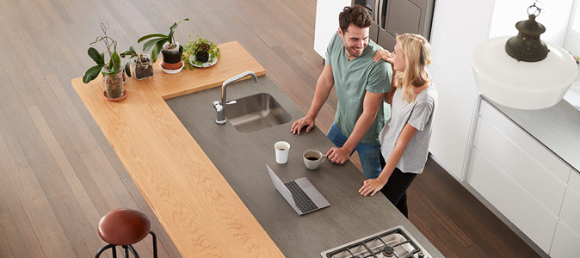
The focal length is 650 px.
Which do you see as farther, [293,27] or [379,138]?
[293,27]

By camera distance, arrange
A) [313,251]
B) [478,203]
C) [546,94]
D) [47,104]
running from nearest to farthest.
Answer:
[546,94], [313,251], [478,203], [47,104]

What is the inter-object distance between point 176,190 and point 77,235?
129 centimetres

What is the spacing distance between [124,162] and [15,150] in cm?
186

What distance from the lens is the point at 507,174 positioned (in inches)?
160

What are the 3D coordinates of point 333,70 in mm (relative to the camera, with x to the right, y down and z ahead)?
(243, -324, 3639)

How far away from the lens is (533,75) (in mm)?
1652

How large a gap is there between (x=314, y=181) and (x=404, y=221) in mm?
504

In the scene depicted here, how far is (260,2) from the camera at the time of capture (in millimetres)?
7113

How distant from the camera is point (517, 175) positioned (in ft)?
13.1

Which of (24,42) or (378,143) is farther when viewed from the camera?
(24,42)

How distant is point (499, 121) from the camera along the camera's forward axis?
13.2ft

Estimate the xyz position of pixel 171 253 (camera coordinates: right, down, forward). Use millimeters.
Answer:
(-738, 775, 4062)

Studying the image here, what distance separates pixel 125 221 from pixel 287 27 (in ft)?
14.0

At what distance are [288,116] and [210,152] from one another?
0.57 m

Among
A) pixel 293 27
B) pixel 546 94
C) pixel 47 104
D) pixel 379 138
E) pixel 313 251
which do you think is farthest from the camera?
pixel 293 27

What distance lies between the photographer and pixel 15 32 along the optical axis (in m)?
6.35

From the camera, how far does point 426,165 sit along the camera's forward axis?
483cm

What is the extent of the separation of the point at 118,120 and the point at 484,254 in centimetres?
239

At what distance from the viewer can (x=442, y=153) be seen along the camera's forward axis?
461 centimetres

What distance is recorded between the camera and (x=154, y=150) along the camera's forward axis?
11.4ft

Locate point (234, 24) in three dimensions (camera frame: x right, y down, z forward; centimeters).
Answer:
(-57, -107, 666)

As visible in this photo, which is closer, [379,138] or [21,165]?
[379,138]
